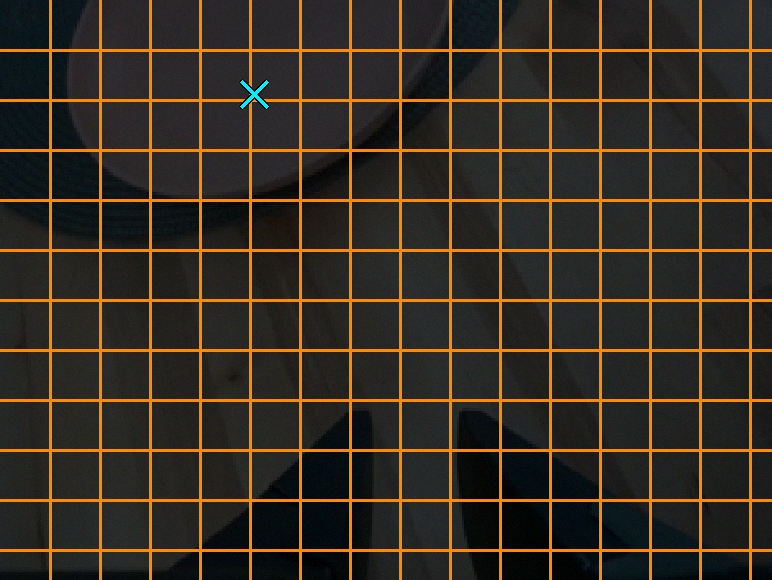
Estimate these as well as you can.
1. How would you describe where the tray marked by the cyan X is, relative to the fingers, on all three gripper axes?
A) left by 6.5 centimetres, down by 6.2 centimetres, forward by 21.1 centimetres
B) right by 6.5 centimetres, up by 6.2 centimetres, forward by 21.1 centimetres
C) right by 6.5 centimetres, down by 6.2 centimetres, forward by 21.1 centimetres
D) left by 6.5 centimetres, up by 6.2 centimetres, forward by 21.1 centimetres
D) left by 6.5 centimetres, up by 6.2 centimetres, forward by 21.1 centimetres
